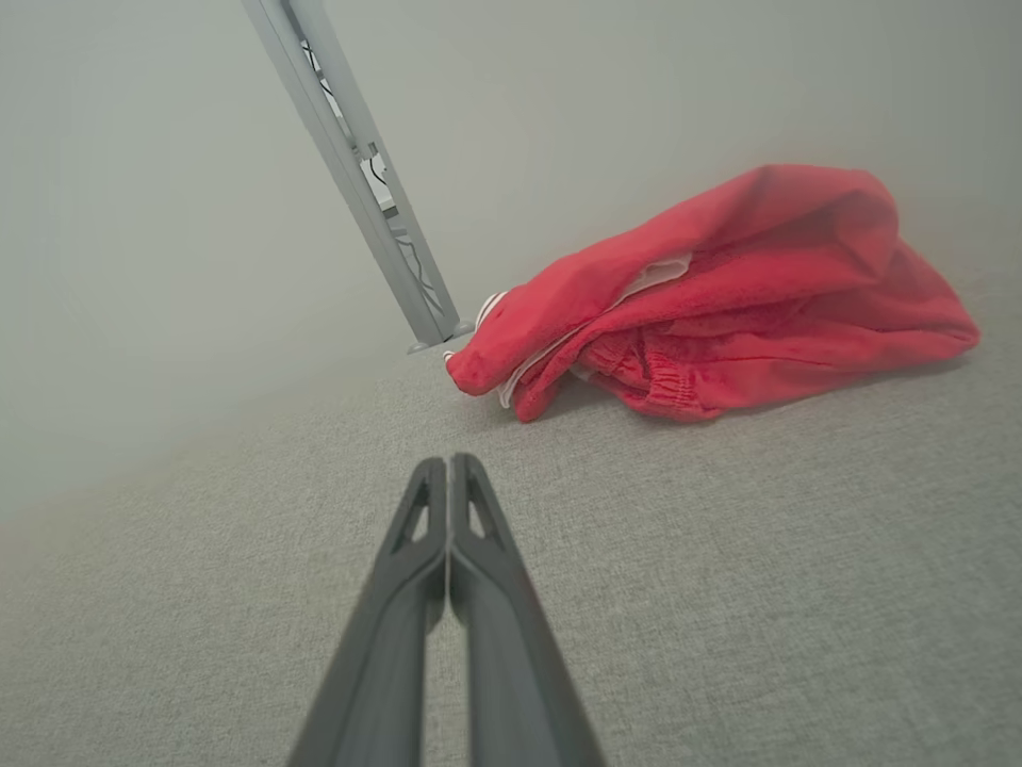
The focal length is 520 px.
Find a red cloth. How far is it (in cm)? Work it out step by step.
Location: (809, 305)
Endpoints: (674, 207), (728, 408)
Apparent span = √((728 − 674)² + (408 − 207)²) = 208 px
Real span ≈ 9.4 cm
Depth = focal length × real span ÷ apparent span = 520 × 9.4 ÷ 208 = 23.5 cm
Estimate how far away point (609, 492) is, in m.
0.22
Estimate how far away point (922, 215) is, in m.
0.30
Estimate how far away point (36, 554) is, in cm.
43.6
